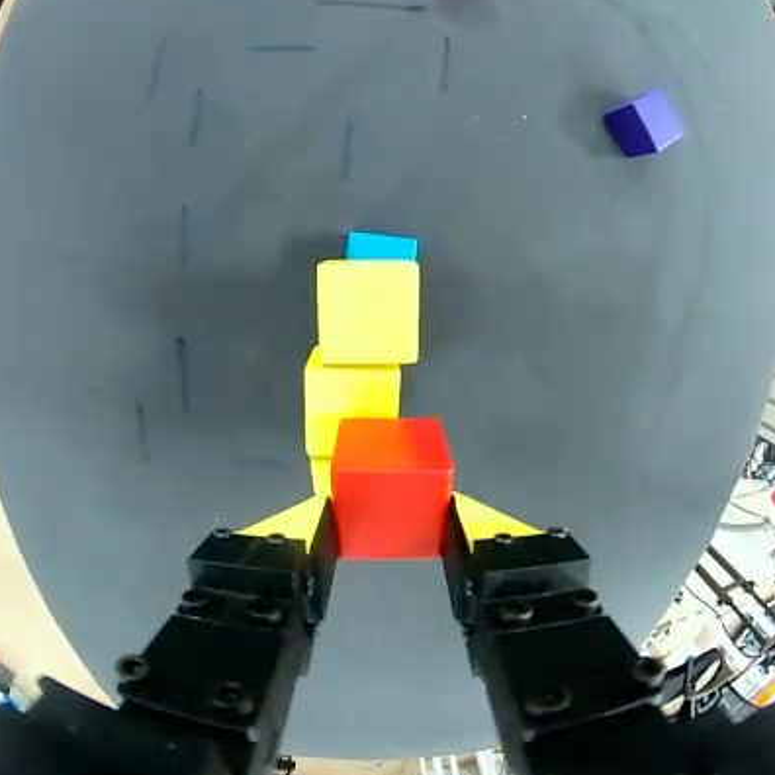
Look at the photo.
**Question:** To remove the purple cube at column 646, row 124 from the shot by discarding one half, right or left, which half goes?
**Answer:** Right

**Question:** Is `depth(the red cube at column 394, row 462) - depth(the blue cube at column 363, row 245)` positive or negative?
**Answer:** Negative

**Question:** Which would a lidar pulse from the camera bounce back from later: the purple cube at column 646, row 124 or the red cube at column 394, row 462?
**Answer:** The purple cube

**Question:** To tow the red cube at column 394, row 462 over to the purple cube at column 646, row 124, which way should the robot drag it, left or right?
**Answer:** Right

**Question:** A time-of-flight sensor at the camera times light round trips. Which gives the shorter round trip: the blue cube at column 363, row 245 or the yellow cube at column 366, row 296?
**Answer:** The yellow cube

